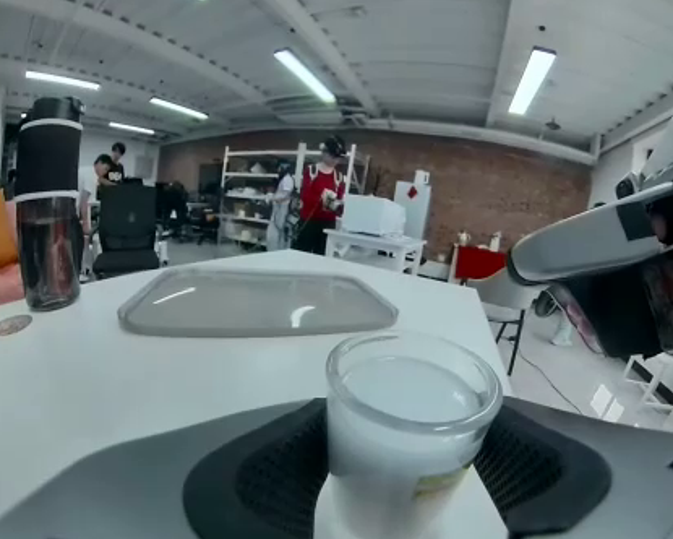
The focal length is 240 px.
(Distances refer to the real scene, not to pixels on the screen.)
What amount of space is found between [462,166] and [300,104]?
3.01 m

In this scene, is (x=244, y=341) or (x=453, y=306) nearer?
(x=244, y=341)

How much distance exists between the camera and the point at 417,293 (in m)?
0.50

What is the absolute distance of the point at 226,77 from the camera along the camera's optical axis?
3.31 metres

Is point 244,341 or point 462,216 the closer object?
point 244,341

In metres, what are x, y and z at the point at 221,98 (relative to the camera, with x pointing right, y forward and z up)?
(-2.373, 4.229, 3.237)

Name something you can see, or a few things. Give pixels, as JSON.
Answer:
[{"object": "upright cup", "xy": [412, 409]}]

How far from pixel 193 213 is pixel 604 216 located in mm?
6211

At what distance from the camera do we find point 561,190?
2.75 meters

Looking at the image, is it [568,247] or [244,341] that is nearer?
[568,247]

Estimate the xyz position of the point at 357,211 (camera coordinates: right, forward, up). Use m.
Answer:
(0.135, 1.656, 0.393)

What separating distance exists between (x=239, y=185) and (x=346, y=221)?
4189mm

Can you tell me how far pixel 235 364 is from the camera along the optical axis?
220 millimetres

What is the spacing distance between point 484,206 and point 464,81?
1928 millimetres

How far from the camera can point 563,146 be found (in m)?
2.38

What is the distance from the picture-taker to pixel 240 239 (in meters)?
4.77

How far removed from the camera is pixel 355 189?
4.15m

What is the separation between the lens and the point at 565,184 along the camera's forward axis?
2703mm
